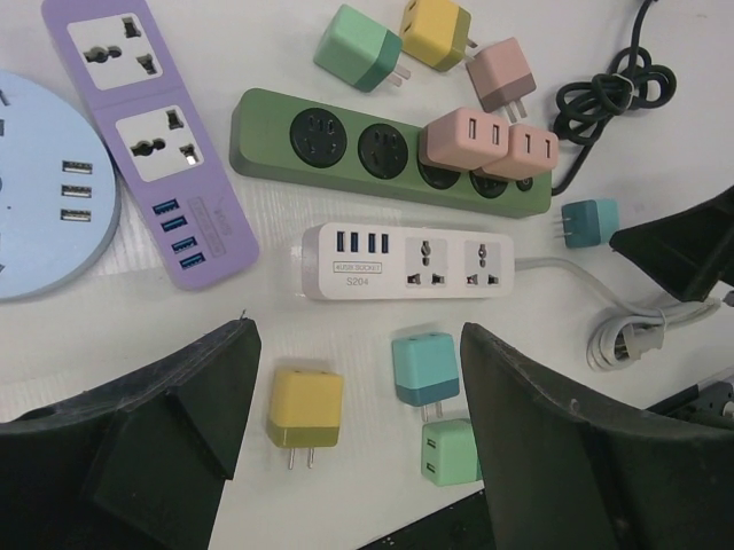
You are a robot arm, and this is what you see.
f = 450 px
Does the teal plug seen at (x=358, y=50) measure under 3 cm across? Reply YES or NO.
NO.
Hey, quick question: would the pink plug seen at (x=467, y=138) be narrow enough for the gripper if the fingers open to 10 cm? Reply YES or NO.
YES.
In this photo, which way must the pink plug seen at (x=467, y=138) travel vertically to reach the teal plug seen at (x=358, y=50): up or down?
Up.
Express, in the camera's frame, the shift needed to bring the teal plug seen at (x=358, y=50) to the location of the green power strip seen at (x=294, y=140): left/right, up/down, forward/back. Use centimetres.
3.8 cm left, 6.0 cm down, 1.1 cm back.
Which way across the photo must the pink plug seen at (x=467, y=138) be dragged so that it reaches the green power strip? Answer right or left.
Left.
